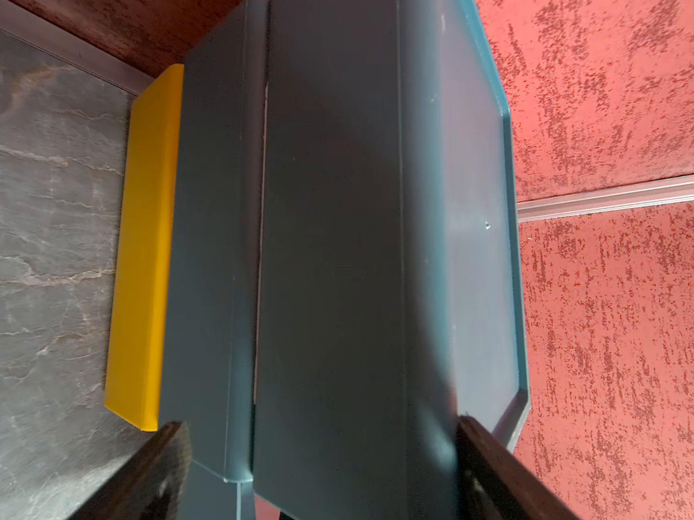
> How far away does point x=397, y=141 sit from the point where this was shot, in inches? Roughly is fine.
Roughly 4 inches from the viewpoint.
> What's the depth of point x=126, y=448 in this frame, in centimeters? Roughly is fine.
Maybe 21 centimeters.
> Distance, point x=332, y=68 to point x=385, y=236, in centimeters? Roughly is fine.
About 6 centimeters, straight-line.
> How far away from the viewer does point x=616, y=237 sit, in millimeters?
About 624 millimeters from the camera.
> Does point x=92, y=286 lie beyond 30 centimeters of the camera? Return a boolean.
False
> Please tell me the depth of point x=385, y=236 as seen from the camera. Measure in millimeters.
Around 95 millimeters.
